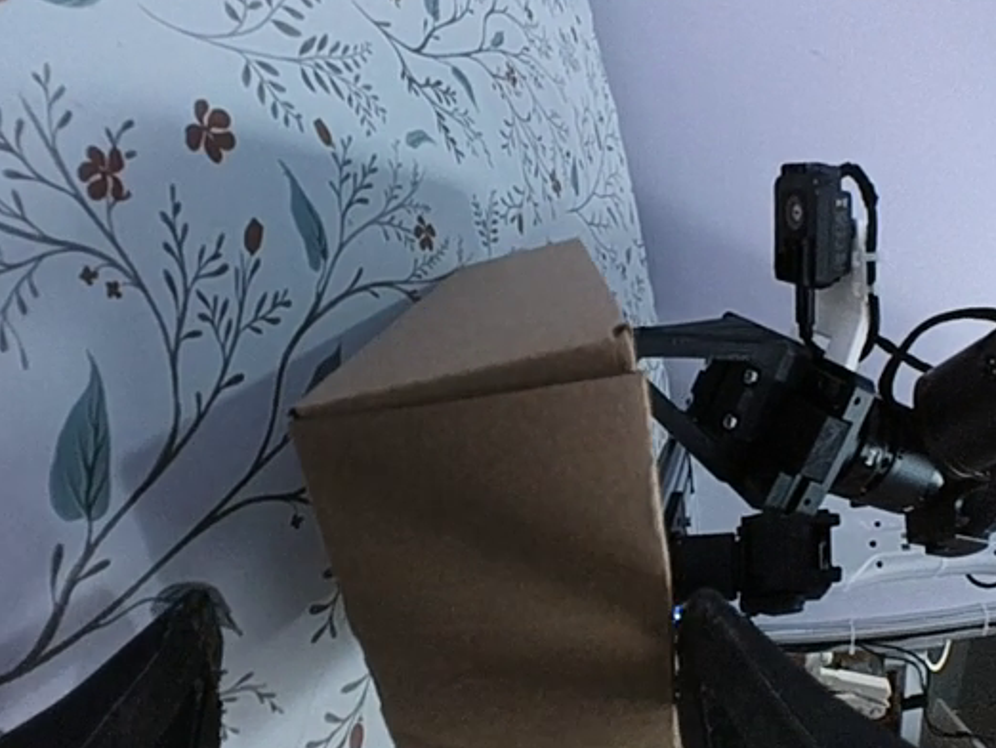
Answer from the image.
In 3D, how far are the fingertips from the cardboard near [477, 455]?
0.030 m.
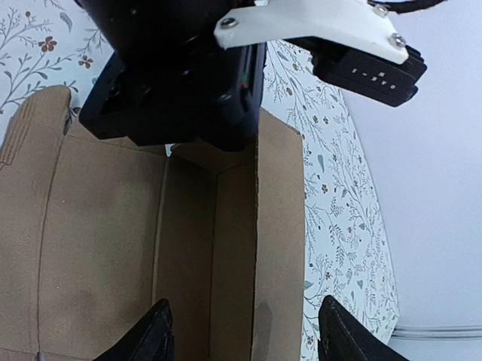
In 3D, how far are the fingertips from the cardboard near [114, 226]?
0.142 m.
